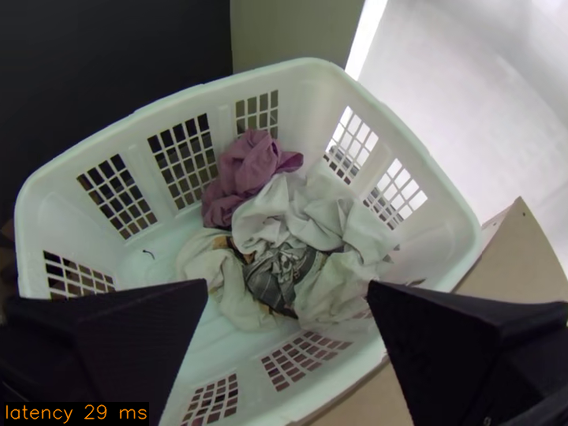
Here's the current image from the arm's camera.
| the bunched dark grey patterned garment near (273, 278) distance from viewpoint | 0.409 m |
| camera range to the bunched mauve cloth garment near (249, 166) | 0.425 m |
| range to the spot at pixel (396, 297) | 0.084 m |
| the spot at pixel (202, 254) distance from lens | 0.445 m |
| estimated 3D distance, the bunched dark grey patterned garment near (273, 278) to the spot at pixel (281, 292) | 0.026 m |
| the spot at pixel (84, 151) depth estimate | 0.293 m |
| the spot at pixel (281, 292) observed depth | 0.411 m |
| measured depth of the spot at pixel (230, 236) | 0.466 m |
